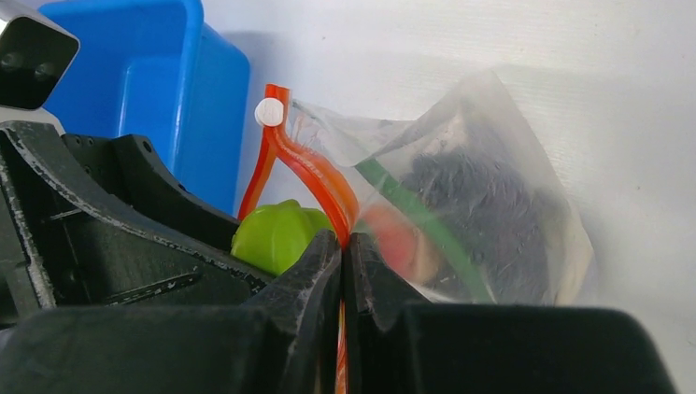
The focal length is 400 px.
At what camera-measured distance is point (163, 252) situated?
6.22 inches

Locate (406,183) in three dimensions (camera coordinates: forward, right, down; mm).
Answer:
(385, 57, -13)

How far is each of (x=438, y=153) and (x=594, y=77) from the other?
0.15 metres

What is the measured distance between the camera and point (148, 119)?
1.934 ft

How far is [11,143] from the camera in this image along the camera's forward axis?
14.7cm

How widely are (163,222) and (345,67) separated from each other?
30.1cm

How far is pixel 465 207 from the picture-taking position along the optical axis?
366 millimetres

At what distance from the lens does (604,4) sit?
344 millimetres

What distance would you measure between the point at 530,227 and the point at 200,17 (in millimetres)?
369

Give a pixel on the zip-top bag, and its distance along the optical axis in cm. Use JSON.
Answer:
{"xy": [508, 198], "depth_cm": 36.0}

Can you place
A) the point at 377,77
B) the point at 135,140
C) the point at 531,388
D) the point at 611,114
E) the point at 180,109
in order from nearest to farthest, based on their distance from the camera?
the point at 531,388 → the point at 135,140 → the point at 611,114 → the point at 180,109 → the point at 377,77

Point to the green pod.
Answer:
(415, 212)

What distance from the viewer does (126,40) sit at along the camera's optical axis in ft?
1.74

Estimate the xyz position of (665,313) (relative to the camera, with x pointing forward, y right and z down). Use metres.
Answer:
(0.323, 0.257, 0.094)

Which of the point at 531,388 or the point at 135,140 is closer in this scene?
the point at 531,388

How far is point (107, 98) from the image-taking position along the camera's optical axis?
59.6 cm

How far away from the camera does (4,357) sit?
0.03 metres

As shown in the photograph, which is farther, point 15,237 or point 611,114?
point 611,114

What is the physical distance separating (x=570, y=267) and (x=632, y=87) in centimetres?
16.2
